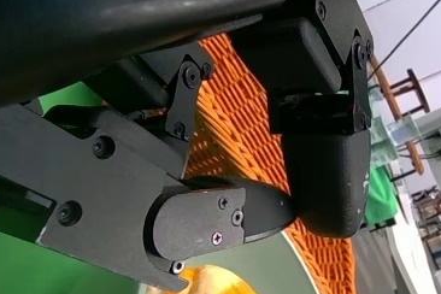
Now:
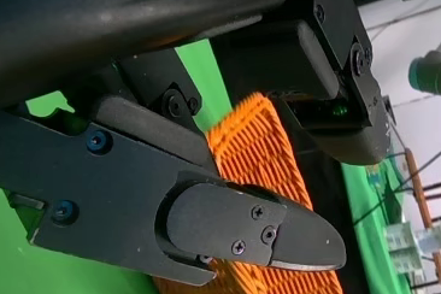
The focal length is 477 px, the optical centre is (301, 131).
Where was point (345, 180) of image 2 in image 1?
hidden
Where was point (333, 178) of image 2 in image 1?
hidden
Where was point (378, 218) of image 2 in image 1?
hidden
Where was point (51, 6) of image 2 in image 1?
on the gripper
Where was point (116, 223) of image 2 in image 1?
on the gripper
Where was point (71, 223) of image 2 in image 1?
on the gripper
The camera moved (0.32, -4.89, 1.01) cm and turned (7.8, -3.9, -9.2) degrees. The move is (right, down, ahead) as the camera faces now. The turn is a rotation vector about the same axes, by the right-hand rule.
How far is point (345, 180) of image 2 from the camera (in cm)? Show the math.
In image 1: hidden, so can't triangulate
Depth ≈ 88.9 cm
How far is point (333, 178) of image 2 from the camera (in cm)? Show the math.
In image 1: hidden, so can't triangulate
Depth ≈ 88.8 cm
